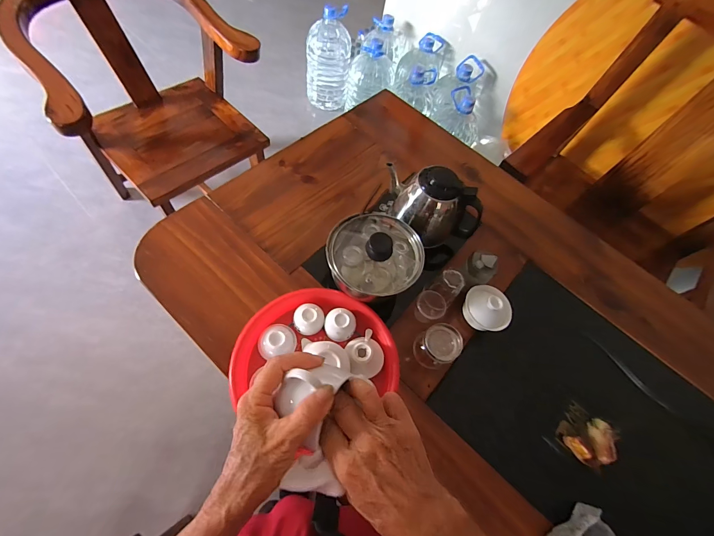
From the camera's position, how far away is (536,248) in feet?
2.511

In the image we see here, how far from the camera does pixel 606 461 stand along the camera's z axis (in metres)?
0.526

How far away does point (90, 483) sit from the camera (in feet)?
3.200

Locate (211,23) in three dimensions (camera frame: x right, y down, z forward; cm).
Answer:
(-45.6, -76.6, 101.3)

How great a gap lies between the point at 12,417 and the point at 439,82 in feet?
6.830

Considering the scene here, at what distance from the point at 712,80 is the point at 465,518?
1.367 m

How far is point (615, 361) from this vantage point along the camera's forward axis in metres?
0.660

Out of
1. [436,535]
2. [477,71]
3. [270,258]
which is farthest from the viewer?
[477,71]

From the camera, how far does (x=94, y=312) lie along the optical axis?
1195 mm

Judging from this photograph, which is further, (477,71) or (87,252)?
(477,71)

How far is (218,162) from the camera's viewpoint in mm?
1136

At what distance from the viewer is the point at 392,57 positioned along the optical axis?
165.0cm

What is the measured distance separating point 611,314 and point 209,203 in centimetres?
88.4

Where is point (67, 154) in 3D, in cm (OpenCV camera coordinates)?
(-133.0, -52.0, 148.3)

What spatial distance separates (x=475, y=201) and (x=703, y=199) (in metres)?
1.141

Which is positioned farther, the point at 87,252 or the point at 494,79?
the point at 494,79

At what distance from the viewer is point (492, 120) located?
1682mm

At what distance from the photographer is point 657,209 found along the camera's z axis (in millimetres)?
1274

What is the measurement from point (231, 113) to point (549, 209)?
1128mm

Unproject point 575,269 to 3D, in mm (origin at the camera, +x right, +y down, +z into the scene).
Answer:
(486, 3, 720)

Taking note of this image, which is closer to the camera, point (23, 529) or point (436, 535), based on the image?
point (436, 535)

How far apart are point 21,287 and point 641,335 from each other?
76.02 inches

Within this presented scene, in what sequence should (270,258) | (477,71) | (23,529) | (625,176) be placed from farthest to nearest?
(477,71), (625,176), (23,529), (270,258)
